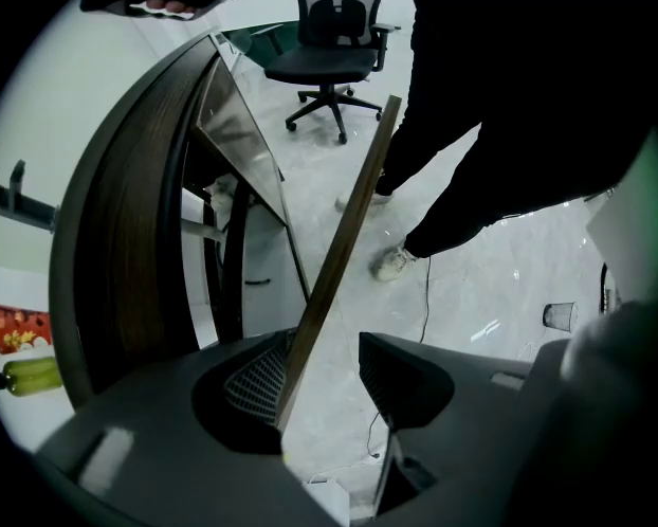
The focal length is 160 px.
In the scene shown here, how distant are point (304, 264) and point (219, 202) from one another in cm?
45.0

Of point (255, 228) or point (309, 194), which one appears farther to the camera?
point (309, 194)

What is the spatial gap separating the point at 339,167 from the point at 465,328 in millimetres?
1116

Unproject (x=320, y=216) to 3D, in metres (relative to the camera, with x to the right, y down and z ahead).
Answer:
(-0.044, -0.235, 0.774)

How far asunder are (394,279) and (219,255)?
0.76 metres

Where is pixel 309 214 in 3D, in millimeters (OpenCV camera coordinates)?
(-98, -249, 780)

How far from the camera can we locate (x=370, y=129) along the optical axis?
0.83 m

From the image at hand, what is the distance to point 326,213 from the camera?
0.77m

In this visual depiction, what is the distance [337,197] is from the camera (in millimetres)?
780

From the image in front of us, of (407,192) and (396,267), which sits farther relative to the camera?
(407,192)

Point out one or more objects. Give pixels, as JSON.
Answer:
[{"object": "office chair", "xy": [331, 53]}, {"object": "cabinet door", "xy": [345, 234]}, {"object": "curved cabinet", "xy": [114, 243]}]

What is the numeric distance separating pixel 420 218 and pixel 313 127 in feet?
2.90

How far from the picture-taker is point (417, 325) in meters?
0.69

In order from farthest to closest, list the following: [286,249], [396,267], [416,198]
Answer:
[416,198]
[396,267]
[286,249]

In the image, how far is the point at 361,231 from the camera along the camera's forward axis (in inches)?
29.64

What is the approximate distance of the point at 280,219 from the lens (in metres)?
0.48

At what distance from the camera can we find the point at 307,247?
761 mm

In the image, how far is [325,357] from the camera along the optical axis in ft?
2.29
